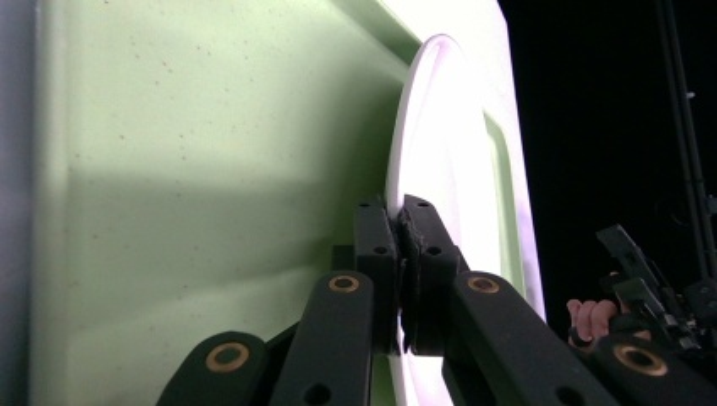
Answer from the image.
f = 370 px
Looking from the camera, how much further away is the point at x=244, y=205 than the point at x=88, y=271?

1.3 inches

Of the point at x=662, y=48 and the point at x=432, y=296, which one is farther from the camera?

the point at x=662, y=48

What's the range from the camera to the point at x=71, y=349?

2.6 inches

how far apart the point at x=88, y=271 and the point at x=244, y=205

1.6 inches

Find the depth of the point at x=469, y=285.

2.7 inches

